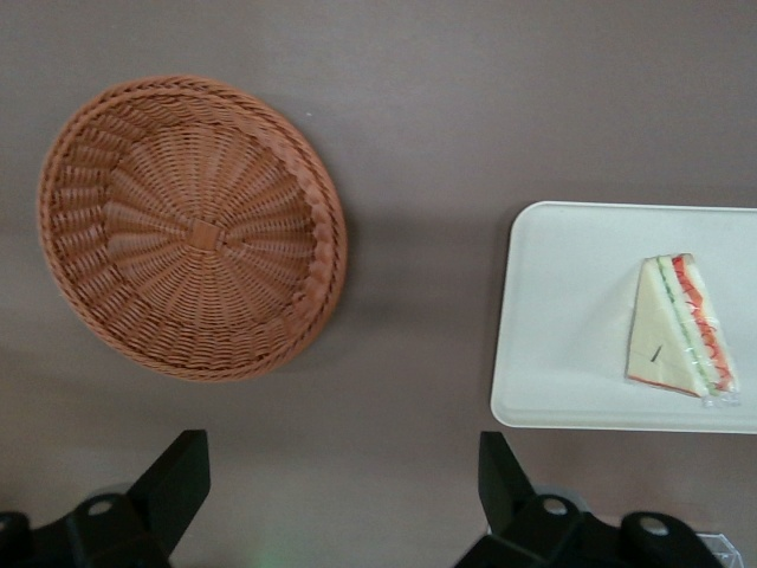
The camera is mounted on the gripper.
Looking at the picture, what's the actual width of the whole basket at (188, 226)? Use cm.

28.8

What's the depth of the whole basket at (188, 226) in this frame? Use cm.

46.8

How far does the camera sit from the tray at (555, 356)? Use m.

0.520

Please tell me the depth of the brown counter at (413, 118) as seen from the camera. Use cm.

44.5

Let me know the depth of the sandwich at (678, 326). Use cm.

44.3

